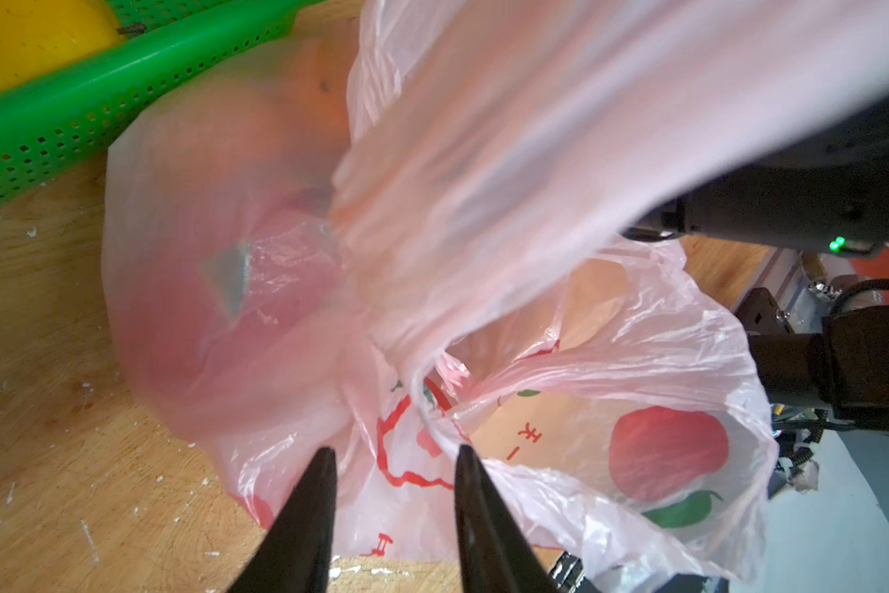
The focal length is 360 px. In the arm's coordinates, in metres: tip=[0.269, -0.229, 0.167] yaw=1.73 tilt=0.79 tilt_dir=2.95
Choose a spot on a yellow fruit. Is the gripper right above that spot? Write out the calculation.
Yellow fruit: at (15, 11)
Going straight down, the gripper lands at: (352, 438)
Offset right in the picture ≈ -0.145 m
Offset up in the picture ≈ 0.163 m
Picture right, in the arm's axes = (cos(yaw), sin(yaw)) = (cos(1.73), sin(1.73)) = (-0.159, 0.987)
Picture up, in the arm's axes = (-sin(yaw), cos(yaw)) = (-0.987, -0.159)
Move = offset right · picture right + offset up · picture up = -0.145 · (-0.159, 0.987) + 0.163 · (-0.987, -0.159) = (-0.138, -0.169) m
Goal = tip + move = (0.269, -0.229) + (-0.138, -0.169) = (0.131, -0.398) m
Distance to move = √((-0.138)² + (-0.169)²) = 0.218 m
Lined up (within 0.02 m)? 0.218 ≥ 0.02, so no
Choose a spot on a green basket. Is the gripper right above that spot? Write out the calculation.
Green basket: at (38, 116)
Going straight down, the gripper lands at: (352, 438)
Offset right in the picture ≈ -0.118 m
Offset up in the picture ≈ 0.108 m
Picture right, in the arm's axes = (cos(yaw), sin(yaw)) = (cos(1.73), sin(1.73)) = (-0.159, 0.987)
Picture up, in the arm's axes = (-sin(yaw), cos(yaw)) = (-0.987, -0.159)
Move = offset right · picture right + offset up · picture up = -0.118 · (-0.159, 0.987) + 0.108 · (-0.987, -0.159) = (-0.088, -0.134) m
Goal = tip + move = (0.269, -0.229) + (-0.088, -0.134) = (0.181, -0.363) m
Distance to move = √((-0.088)² + (-0.134)²) = 0.160 m
Lined up (within 0.02 m)? 0.160 ≥ 0.02, so no
